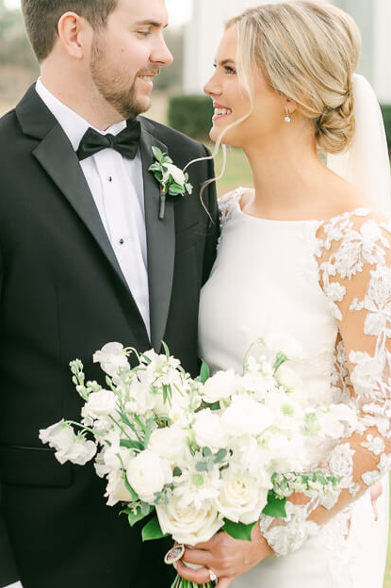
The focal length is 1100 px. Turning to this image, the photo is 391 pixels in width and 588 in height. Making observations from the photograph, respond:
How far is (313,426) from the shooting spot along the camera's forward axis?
252cm

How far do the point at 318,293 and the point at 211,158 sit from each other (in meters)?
0.49

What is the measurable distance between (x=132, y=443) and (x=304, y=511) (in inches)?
24.2

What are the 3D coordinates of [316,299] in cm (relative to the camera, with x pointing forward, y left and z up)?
(307, -33, -1)

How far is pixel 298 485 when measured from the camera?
8.49ft

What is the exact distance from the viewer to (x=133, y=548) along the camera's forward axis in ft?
9.64

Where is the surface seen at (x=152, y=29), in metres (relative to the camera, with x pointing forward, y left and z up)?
(2.88, 0.11, 0.70)

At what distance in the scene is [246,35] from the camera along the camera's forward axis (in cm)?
308

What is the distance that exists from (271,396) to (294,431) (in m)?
0.09

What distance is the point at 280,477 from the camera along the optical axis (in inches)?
100

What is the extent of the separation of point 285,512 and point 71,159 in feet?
3.33

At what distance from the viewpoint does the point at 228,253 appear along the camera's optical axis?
3264 mm

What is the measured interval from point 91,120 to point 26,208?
36cm

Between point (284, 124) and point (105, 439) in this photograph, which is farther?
point (284, 124)

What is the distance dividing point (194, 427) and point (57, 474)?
1.72ft

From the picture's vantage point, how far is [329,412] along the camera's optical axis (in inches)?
107

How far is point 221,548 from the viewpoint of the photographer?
2.71 metres

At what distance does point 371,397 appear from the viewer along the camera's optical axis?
2.90 meters

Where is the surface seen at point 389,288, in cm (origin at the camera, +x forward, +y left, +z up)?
(285, -50, 1)

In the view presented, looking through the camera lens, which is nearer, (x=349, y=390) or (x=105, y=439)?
(x=105, y=439)
